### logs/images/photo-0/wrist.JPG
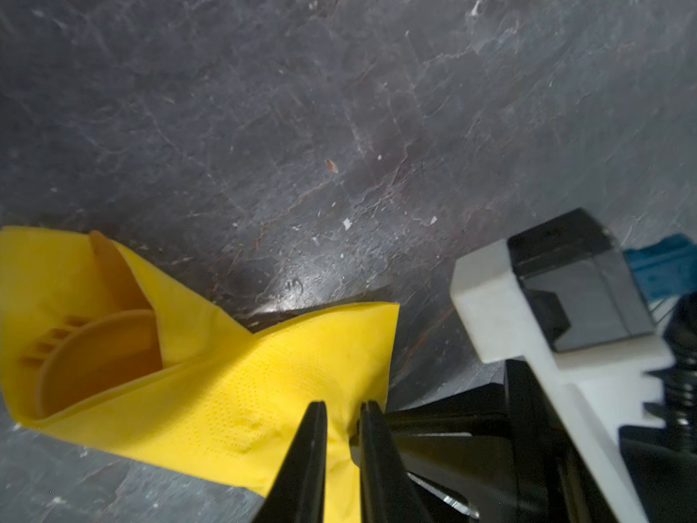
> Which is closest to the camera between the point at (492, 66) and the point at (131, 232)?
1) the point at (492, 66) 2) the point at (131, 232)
2
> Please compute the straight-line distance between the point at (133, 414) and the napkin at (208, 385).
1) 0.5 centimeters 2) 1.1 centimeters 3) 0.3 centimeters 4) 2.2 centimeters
4
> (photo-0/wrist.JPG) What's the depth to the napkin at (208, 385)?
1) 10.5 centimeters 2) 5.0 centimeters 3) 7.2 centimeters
1
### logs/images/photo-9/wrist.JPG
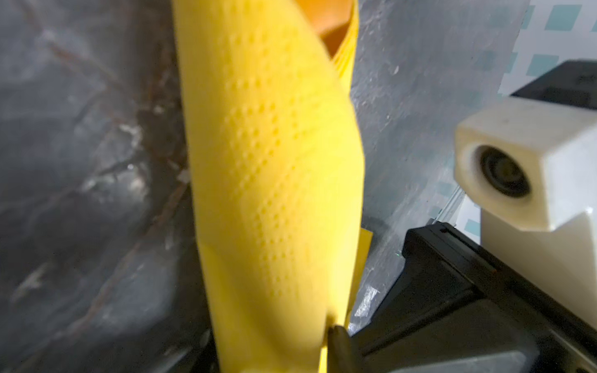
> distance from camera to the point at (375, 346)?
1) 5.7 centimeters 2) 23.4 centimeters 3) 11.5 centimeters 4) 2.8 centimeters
3
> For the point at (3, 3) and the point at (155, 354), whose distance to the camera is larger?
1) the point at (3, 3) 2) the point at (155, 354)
2
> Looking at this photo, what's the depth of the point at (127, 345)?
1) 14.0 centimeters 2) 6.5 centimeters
2
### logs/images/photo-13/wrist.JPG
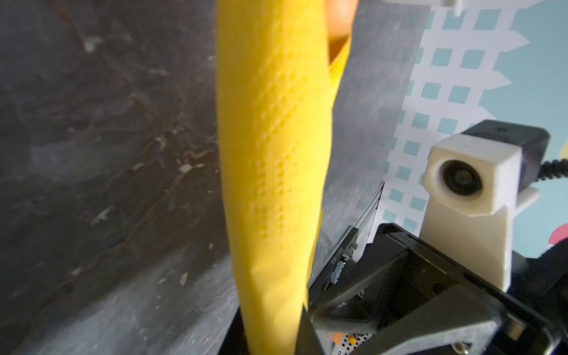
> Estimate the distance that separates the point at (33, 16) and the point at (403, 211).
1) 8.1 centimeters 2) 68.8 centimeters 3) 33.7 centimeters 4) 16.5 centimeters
2
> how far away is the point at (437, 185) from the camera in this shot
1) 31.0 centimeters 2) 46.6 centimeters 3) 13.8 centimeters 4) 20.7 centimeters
3
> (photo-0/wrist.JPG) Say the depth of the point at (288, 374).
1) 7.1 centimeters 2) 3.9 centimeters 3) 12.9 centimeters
3
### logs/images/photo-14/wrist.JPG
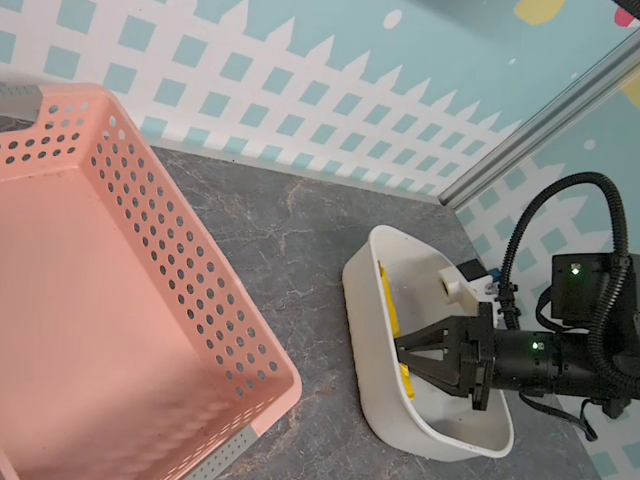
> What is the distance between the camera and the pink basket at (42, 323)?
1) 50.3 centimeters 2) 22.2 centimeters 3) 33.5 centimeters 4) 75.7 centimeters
3
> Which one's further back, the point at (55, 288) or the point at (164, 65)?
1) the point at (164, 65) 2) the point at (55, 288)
1
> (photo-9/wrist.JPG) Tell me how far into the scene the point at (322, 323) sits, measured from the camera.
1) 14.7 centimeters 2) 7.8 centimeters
2
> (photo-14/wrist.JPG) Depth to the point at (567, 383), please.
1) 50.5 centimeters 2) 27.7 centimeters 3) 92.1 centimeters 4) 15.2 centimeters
1
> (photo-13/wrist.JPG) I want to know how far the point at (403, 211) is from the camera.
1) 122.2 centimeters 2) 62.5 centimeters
2
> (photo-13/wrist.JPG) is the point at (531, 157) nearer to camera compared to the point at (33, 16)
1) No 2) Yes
1
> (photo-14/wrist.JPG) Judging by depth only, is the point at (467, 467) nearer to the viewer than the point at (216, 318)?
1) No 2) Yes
1
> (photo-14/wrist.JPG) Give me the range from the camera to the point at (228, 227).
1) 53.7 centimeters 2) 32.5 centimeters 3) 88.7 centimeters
1
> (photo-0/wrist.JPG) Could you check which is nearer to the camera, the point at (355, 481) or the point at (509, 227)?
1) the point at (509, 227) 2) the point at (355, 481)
2
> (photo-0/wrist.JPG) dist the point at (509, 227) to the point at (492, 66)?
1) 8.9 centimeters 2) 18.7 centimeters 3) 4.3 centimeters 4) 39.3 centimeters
1
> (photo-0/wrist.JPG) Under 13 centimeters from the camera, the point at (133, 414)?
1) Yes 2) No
1
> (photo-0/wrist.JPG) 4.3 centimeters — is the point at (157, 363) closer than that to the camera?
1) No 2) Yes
1
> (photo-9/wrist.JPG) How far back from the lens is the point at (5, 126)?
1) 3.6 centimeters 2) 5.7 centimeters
1
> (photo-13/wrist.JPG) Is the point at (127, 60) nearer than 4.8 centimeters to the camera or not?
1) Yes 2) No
2
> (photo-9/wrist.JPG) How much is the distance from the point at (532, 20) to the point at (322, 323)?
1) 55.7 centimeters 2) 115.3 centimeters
1
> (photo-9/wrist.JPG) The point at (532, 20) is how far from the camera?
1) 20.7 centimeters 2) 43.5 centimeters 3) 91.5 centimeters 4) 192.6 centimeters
2
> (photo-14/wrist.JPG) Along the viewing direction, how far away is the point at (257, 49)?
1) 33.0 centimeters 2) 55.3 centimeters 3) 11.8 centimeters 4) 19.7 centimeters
2
